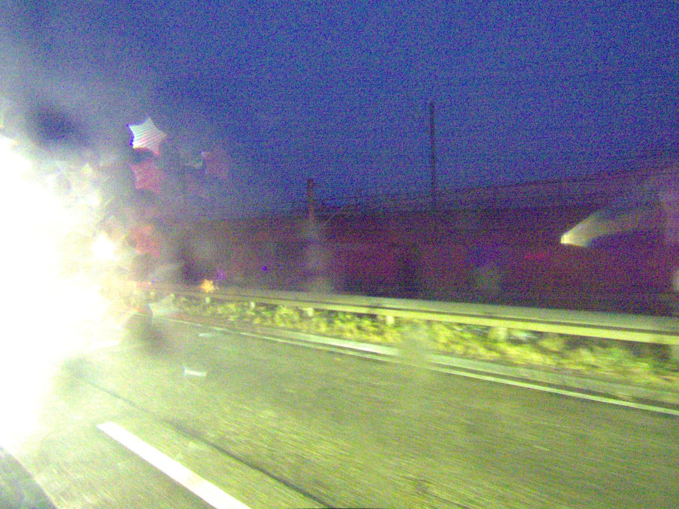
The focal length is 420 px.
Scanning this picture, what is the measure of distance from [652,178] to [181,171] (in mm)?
40919

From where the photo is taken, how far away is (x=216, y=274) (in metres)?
48.1

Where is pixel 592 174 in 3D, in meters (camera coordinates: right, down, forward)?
(12.69, -3.88, 21.14)

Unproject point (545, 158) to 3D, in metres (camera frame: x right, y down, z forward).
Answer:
(10.92, -4.94, 22.31)

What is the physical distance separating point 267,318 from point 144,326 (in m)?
2.82

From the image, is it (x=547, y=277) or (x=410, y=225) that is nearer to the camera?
(x=410, y=225)

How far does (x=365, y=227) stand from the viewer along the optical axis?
842 inches

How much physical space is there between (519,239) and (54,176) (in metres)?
18.9

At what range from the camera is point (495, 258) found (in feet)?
81.7

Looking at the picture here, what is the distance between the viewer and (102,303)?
13.7 m

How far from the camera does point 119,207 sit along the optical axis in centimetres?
1757

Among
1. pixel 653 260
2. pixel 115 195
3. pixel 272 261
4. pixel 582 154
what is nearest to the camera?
pixel 115 195

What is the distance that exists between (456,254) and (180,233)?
22182 millimetres

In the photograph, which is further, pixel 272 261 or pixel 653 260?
pixel 272 261

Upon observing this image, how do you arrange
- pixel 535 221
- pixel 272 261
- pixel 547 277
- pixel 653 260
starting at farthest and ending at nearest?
pixel 272 261, pixel 547 277, pixel 653 260, pixel 535 221

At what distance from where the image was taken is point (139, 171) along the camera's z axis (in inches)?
689

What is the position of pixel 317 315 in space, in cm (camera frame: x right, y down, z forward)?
(-46, 126, 896)

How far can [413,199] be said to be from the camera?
2878 cm

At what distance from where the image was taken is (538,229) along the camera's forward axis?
640 inches

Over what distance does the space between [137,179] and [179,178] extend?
29.2 m

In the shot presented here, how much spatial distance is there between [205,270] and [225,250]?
198 inches

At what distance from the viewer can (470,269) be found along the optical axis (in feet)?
85.4

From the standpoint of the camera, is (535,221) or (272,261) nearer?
(535,221)
